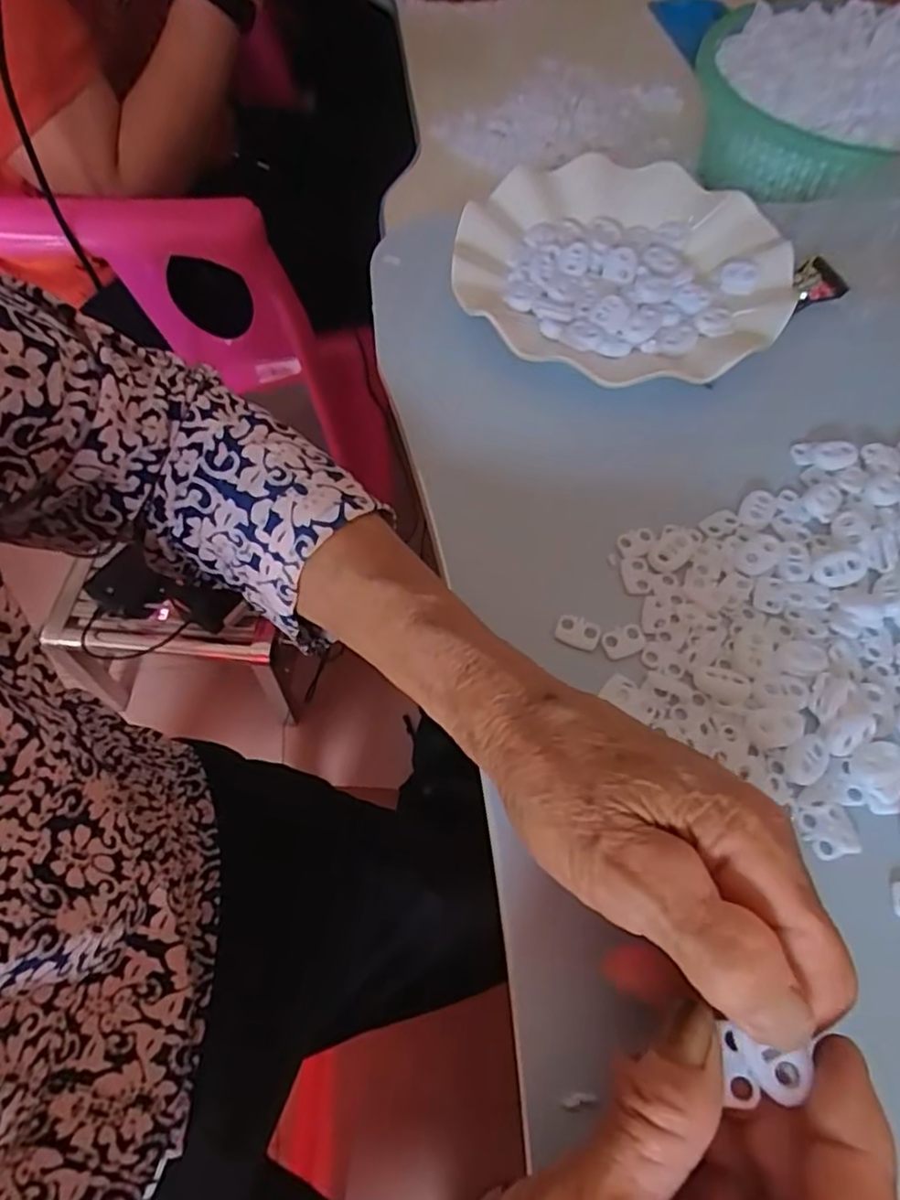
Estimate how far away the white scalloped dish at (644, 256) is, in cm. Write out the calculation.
Edges: (451, 271), (793, 271)
Actual span ≈ 19.0 cm
Span in the image = 793 − 451 = 342 px
Focal length ≈ 690 px
Depth = focal length × actual span / span in the image = 690 × 19.0 / 342 = 38.3 cm
